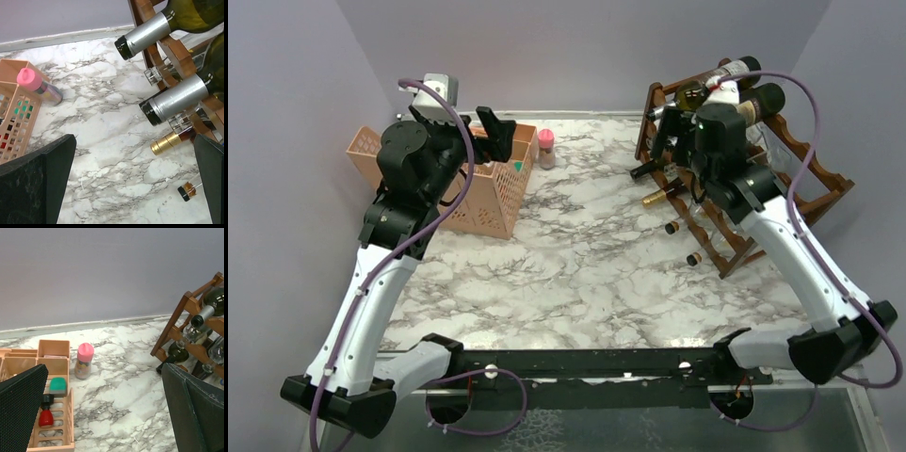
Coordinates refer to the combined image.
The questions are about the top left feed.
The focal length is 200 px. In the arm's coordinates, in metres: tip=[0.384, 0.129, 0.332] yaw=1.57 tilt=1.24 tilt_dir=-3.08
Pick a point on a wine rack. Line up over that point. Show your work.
Wine rack: pixel (221, 124)
Going straight down, the gripper lands at: (165, 173)
Error right in the image ≈ 0.075 m
Error up in the image ≈ 0.025 m
Image right, in the arm's axes = (cos(yaw), sin(yaw)) = (cos(1.57), sin(1.57)) = (0.001, 1.000)
Image up, in the arm's axes = (-sin(yaw), cos(yaw)) = (-1.000, 0.001)
Move = error right × image right + error up × image up = 0.075 × (0.001, 1.000) + 0.025 × (-1.000, 0.001) = (-0.025, 0.075) m
New position = tip + move = (0.384, 0.129) + (-0.025, 0.075) = (0.359, 0.204) m
Length of the move = √((-0.025)² + 0.075²) = 0.079 m
Lined up before moving (within 0.02 m)? 0.079 ≥ 0.02, so no
